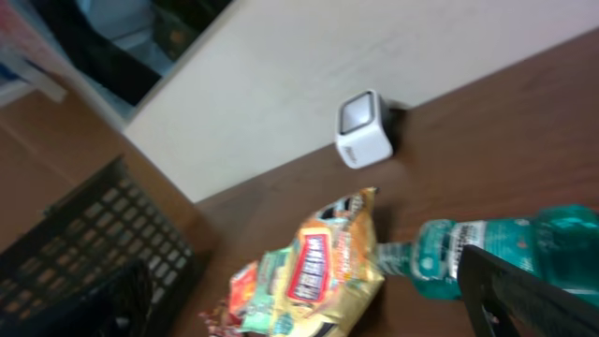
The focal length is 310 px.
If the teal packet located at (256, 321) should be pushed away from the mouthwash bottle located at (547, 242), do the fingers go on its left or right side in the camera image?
right
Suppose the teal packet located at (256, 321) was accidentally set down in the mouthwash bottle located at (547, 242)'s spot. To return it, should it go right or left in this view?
left
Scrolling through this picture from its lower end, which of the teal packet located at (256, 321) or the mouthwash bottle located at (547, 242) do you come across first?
the teal packet
